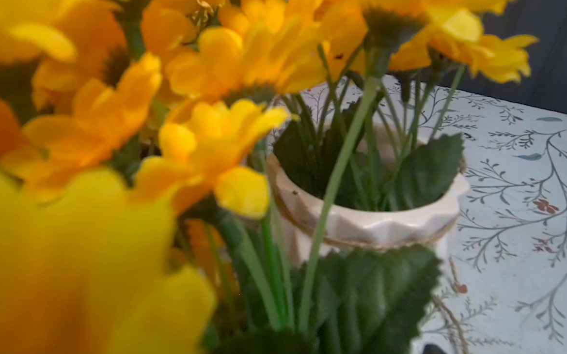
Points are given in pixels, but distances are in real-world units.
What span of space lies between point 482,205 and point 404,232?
0.172 metres

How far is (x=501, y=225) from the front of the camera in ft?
0.804

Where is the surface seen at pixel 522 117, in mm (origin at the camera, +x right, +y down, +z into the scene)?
(276, -65, 399)

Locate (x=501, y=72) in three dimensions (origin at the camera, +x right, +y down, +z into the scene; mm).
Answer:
(62, -28, 98)

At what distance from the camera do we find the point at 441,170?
0.137 meters

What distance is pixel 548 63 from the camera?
17.99 inches

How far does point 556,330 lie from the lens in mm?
180

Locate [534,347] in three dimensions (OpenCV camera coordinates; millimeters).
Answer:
(125, 80, 172)

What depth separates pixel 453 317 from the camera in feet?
0.578

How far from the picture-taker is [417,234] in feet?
0.426

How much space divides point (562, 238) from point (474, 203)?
55mm

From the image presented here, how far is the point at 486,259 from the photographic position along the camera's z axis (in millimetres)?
217

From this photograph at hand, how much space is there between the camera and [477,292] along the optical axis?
0.643 feet

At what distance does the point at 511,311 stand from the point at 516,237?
0.067 metres

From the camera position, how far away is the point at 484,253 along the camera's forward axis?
0.221 m
